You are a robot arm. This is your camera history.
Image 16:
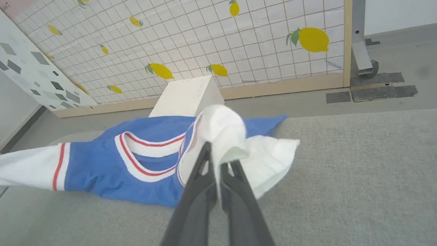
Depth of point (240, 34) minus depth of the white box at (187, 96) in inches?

-4.7 in

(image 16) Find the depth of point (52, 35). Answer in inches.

36.2 in

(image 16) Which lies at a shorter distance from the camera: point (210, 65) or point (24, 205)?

point (24, 205)

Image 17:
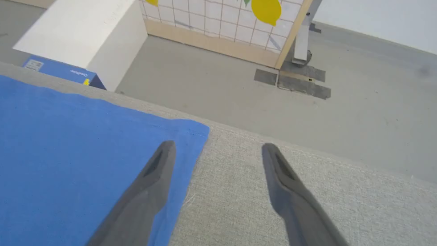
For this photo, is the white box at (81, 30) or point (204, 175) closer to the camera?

point (204, 175)

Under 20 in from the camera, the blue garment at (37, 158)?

yep

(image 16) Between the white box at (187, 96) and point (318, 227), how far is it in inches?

27.4 in

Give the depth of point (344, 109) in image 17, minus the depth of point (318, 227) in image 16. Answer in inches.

18.9 in

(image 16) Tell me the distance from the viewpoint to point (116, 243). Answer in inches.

10.0 in

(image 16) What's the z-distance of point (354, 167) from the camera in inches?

8.7 in

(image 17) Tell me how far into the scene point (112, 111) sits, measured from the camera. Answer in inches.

9.5 in

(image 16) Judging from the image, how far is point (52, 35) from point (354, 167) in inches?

46.8 in

